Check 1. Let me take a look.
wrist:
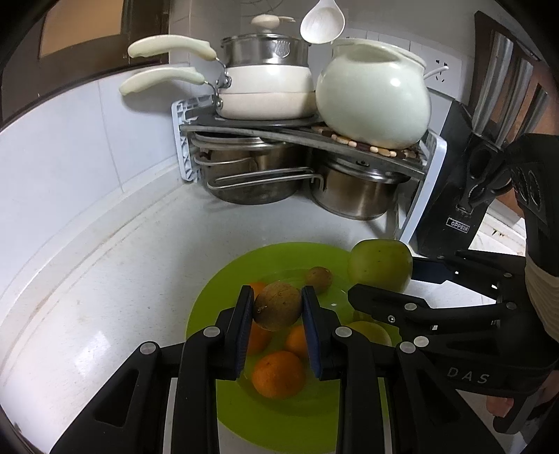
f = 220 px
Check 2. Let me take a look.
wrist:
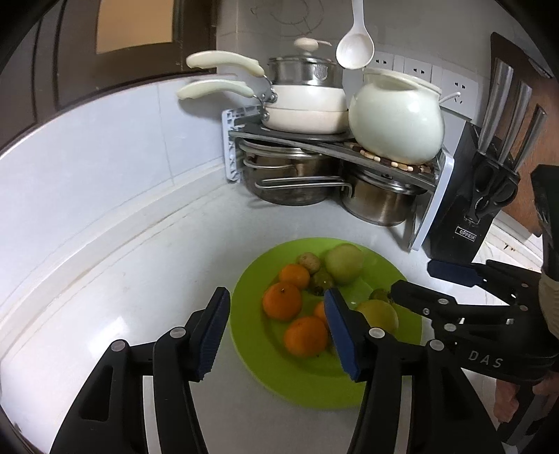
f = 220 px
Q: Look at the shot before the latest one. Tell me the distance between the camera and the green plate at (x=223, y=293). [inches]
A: It's 8.1 inches away.
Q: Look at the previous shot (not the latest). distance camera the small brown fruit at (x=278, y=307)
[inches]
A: 4.1 inches.
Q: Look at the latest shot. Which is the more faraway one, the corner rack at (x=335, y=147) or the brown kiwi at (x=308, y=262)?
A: It's the corner rack.
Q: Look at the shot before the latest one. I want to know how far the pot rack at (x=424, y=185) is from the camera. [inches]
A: The depth is 7.8 inches.
